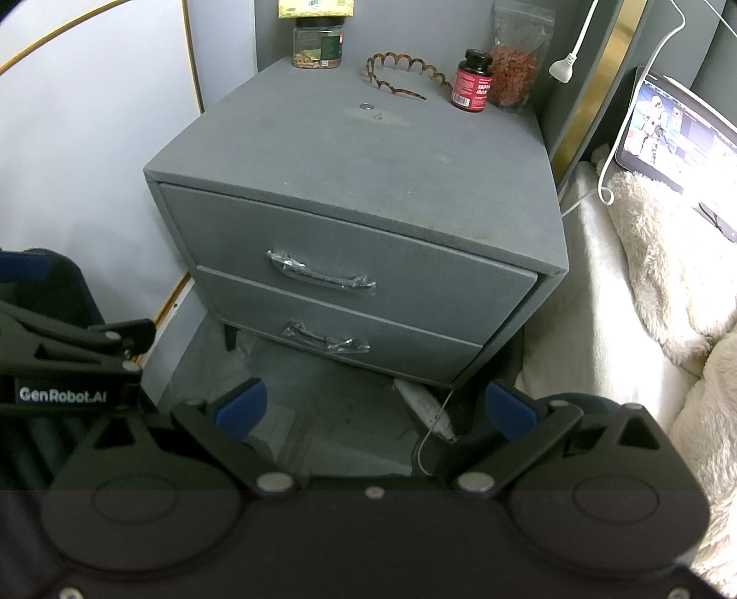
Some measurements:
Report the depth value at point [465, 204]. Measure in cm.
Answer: 31.5 centimetres
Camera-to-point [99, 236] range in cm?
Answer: 38.3 centimetres
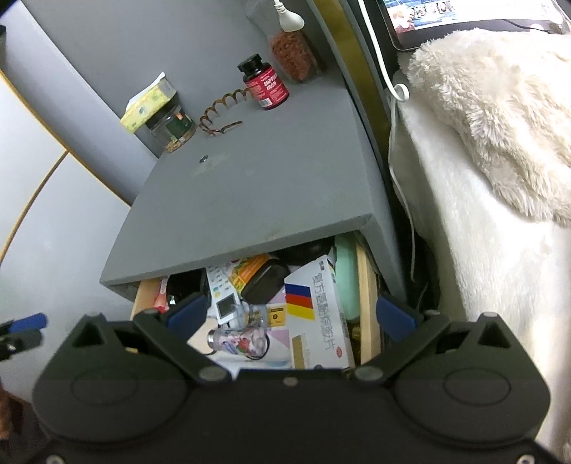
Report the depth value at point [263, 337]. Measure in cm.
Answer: 32.0 centimetres
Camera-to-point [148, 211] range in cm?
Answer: 41.7 centimetres
